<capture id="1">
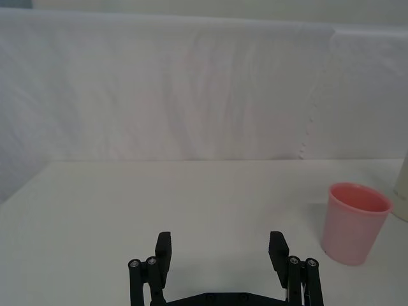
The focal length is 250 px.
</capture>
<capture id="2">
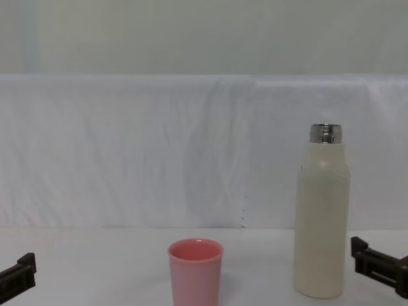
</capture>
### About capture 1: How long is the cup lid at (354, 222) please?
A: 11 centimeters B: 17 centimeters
A

